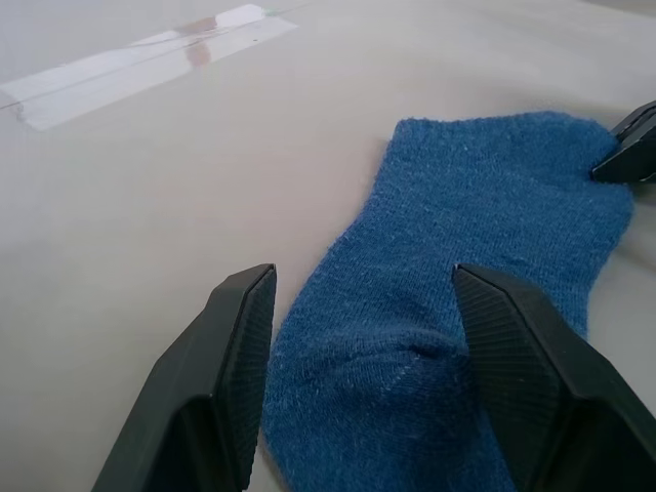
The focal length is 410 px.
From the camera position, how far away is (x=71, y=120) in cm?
18.7

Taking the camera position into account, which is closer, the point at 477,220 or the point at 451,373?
the point at 451,373

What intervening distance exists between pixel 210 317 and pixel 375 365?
41 mm

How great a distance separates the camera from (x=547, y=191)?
16.2 centimetres

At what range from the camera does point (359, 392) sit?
9.2cm

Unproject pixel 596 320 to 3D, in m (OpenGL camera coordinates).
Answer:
(0.077, -0.021, -0.115)

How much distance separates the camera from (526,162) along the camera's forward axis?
170 millimetres

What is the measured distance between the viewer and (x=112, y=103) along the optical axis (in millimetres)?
198

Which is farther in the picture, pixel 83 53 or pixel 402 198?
pixel 83 53

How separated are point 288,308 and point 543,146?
0.408 ft

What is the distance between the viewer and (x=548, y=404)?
6.2cm

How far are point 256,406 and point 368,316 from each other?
0.045 metres

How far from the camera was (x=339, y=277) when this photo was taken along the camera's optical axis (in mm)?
124

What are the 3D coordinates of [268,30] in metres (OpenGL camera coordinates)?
(-0.040, 0.145, -0.264)

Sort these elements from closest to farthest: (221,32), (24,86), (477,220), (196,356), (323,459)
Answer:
(196,356)
(323,459)
(477,220)
(24,86)
(221,32)

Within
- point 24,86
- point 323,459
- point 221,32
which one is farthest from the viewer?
point 221,32

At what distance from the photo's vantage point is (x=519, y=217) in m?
0.155

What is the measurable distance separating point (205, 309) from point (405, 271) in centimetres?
7.1

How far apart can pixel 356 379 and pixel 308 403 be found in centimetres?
1.3

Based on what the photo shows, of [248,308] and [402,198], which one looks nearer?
[248,308]

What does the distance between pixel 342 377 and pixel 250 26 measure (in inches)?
10.14

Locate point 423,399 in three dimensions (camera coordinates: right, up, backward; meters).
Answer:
(0.021, -0.034, -0.089)

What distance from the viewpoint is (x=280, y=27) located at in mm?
268
